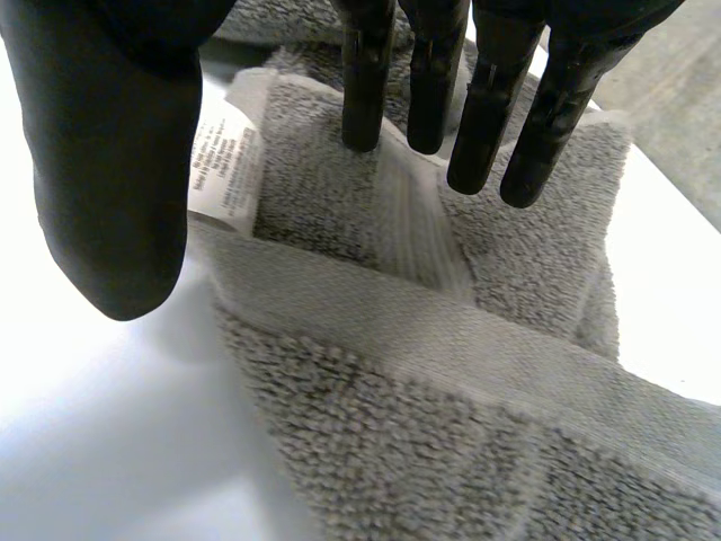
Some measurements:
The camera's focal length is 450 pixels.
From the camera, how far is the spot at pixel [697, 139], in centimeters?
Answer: Maybe 57.8 centimeters.
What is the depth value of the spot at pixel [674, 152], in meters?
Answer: The camera is 0.599 meters from the spot at pixel [674, 152].
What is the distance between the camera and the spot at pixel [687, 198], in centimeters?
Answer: 59.1 centimeters from the camera.
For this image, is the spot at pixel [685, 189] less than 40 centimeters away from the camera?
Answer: nope
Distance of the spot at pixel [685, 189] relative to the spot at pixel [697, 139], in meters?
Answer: Straight line: 0.066 meters.
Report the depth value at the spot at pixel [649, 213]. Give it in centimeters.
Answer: Around 49.3 centimeters.
